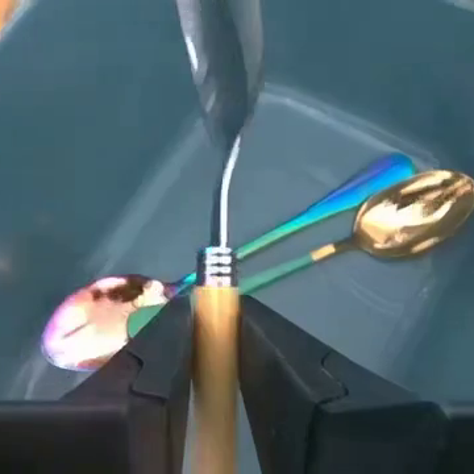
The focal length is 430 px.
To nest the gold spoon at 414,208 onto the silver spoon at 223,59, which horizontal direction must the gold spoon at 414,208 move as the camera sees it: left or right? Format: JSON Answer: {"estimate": "left"}
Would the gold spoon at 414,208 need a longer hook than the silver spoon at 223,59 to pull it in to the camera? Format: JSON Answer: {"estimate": "yes"}
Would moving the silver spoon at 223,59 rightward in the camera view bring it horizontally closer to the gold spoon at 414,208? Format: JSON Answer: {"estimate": "yes"}
